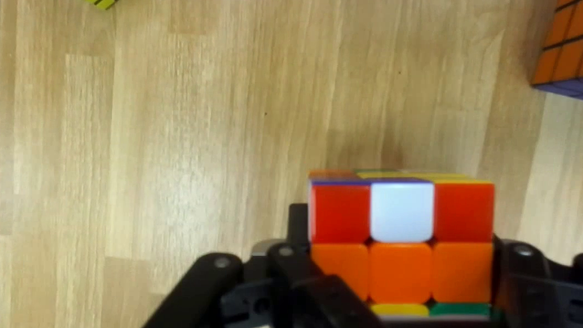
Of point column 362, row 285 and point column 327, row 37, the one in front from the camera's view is point column 362, row 285.
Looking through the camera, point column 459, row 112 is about 198 mm away.
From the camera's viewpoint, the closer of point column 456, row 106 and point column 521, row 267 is point column 521, row 267.
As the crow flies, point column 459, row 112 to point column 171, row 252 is 164 mm.
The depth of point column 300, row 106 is 203 mm.
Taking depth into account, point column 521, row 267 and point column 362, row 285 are 45 mm apart.
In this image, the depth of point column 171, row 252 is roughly 215 mm.
